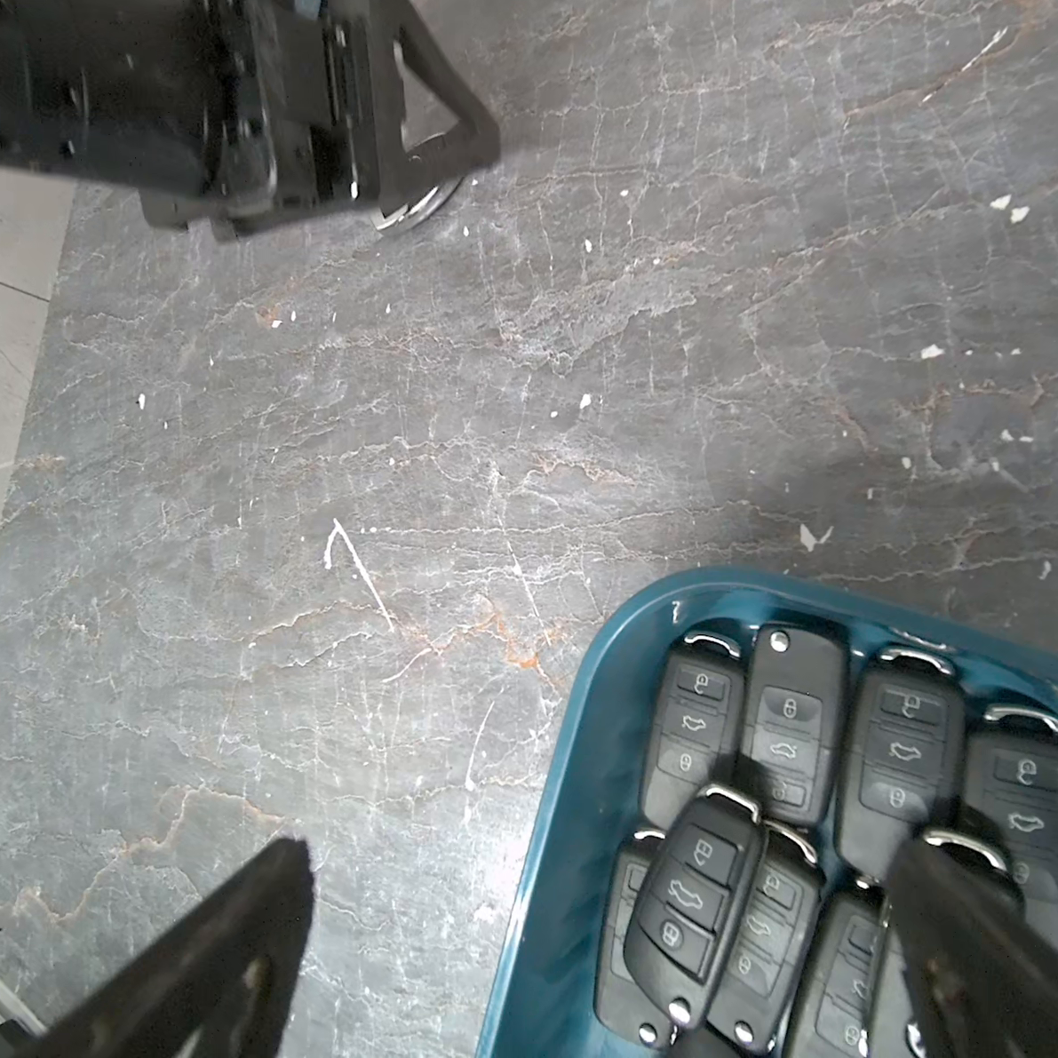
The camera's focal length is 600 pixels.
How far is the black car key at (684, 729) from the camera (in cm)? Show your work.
Physical size ~ 3.1 cm
Endpoints: (653, 724), (738, 738)
Size in the image = sqrt((738 - 653)**2 + (738 - 724)**2) = 86 px
Depth = focal length * physical size / size in the image = 600 * 3.1 / 86 = 21.6 cm
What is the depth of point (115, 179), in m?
0.17
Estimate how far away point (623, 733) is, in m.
0.21
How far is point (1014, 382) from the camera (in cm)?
20.5
